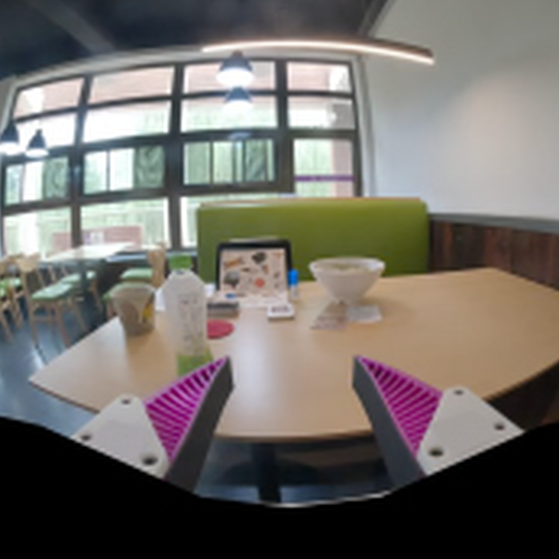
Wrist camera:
For the spot at pixel (163, 98) and the green bench sofa seen at (318, 227), whose distance to the camera is larger? The spot at pixel (163, 98).
I'm trying to figure out how much farther back the spot at pixel (98, 66) is than the white bowl seen at (347, 282). Any idea in metres? Roughly 1.54 meters.
Under 4 meters from the camera, the spot at pixel (256, 14)? True or false? True.
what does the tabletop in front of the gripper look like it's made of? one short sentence It looks like light wood or a wood-effect laminate.
How far are the spot seen at (134, 305) and the white bowl seen at (347, 282) from each other in metres? Roughly 0.49 meters.
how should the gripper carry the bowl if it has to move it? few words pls Keep it level, move slowly
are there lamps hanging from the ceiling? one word Yes
